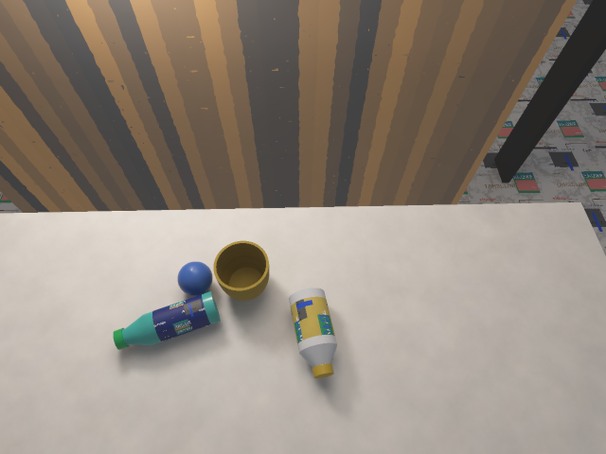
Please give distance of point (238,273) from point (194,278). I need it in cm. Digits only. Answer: 8.4
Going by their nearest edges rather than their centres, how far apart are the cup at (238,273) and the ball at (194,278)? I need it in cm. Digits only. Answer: 1.2
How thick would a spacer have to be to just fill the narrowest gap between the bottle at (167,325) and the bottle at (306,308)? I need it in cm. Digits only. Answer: 11.3
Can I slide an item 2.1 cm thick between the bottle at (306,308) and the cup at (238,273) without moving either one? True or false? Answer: true
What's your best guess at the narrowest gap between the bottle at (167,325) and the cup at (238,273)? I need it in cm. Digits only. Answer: 1.7
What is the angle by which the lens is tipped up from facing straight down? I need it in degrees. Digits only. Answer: 31
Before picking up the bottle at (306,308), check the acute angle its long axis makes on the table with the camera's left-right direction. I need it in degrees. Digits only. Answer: 79
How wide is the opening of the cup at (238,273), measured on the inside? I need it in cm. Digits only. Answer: 7.8
